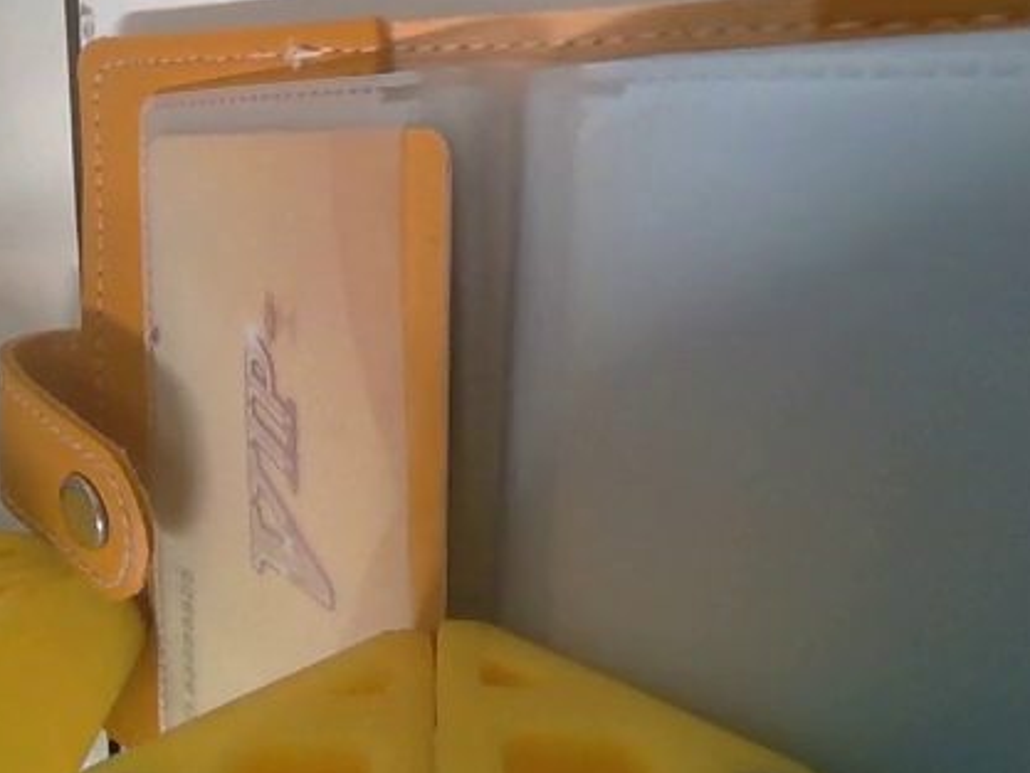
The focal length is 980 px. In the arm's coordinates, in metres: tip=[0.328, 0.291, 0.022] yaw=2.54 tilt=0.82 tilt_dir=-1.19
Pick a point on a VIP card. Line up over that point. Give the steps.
VIP card: at (292, 460)
Going straight down, the gripper lands at: (447, 676)
Offset right in the picture ≈ -0.020 m
Offset up in the picture ≈ 0.019 m
Picture right, in the arm's axes = (cos(yaw), sin(yaw)) = (cos(2.54), sin(2.54)) = (-0.824, 0.566)
Picture up, in the arm's axes = (-sin(yaw), cos(yaw)) = (-0.566, -0.824)
Move = offset right × picture right + offset up × picture up = -0.020 × (-0.824, 0.566) + 0.019 × (-0.566, -0.824) = (0.006, -0.027) m
New position = tip + move = (0.328, 0.291) + (0.006, -0.027) = (0.334, 0.264) m
Distance to move = √(0.006² + (-0.027)²) = 0.028 m
Lined up to begin with (within 0.02 m)? 0.028 ≥ 0.02, so no
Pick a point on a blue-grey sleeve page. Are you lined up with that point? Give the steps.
Blue-grey sleeve page: at (858, 435)
Going straight down, the gripper lands at: (447, 676)
Offset right in the picture ≈ 0.038 m
Offset up in the picture ≈ 0.027 m
Picture right, in the arm's axes = (cos(yaw), sin(yaw)) = (cos(2.54), sin(2.54)) = (-0.824, 0.566)
Picture up, in the arm's axes = (-sin(yaw), cos(yaw)) = (-0.566, -0.824)
Move = offset right × picture right + offset up × picture up = 0.038 × (-0.824, 0.566) + 0.027 × (-0.566, -0.824) = (-0.047, -0.001) m
New position = tip + move = (0.328, 0.291) + (-0.047, -0.001) = (0.281, 0.290) m
Distance to move = √((-0.047)² + (-0.001)²) = 0.047 m
Lined up (within 0.02 m)? 0.047 ≥ 0.02, so no
